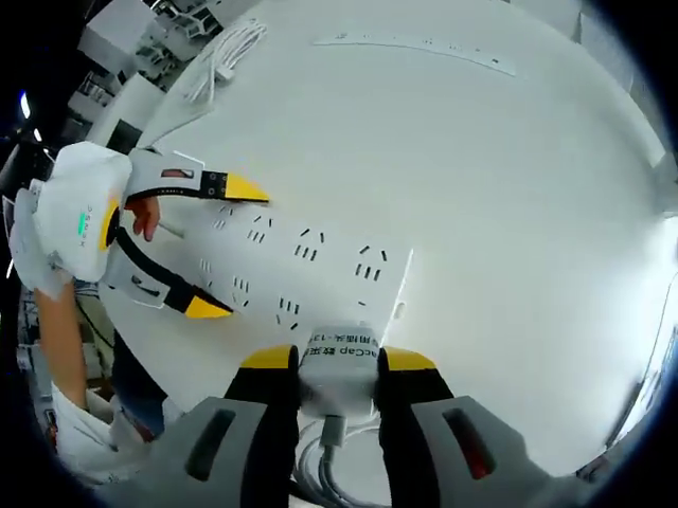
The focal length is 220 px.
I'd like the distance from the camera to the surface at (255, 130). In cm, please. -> 23 centimeters.
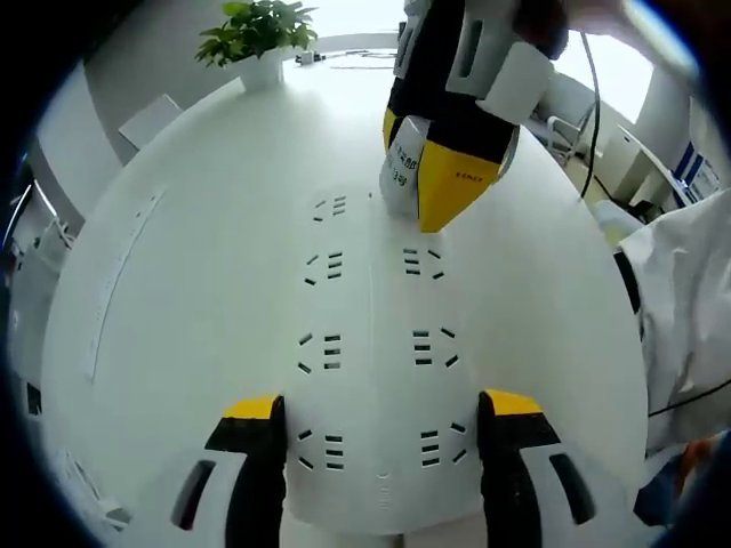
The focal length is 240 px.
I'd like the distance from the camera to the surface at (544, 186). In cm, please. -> 21 centimeters.
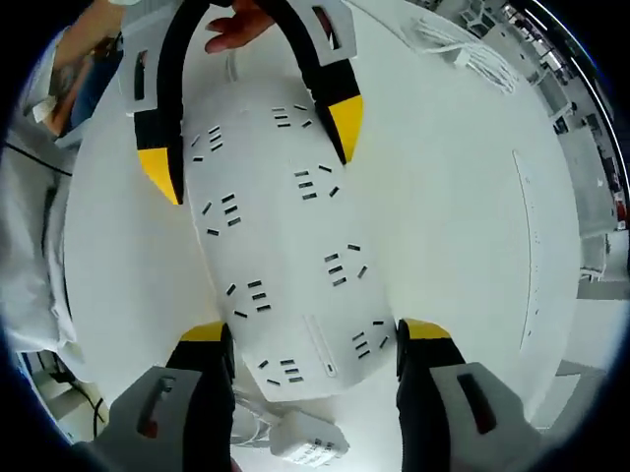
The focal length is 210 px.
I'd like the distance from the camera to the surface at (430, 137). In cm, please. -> 15 centimeters.
